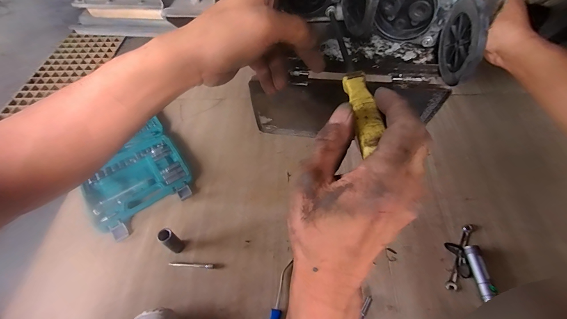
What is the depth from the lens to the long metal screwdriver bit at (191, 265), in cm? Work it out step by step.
Edges: (168, 264), (214, 266)
Real size across the view ≈ 10.0 cm
Apparent size = √((214 − 168)² + (266 − 264)²) = 46 px
Focal length ≈ 280 px
Distance from the camera = focal length × real size / apparent size = 280 × 10.0 / 46 = 60.9 cm
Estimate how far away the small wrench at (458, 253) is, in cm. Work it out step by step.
Edges: (463, 226), (456, 290)
Real size across the view ≈ 13.4 cm
Apparent size = √((463 − 456)² + (290 − 226)²) = 64 px
Distance from the camera = focal length × real size / apparent size = 280 × 13.4 / 64 = 58.6 cm
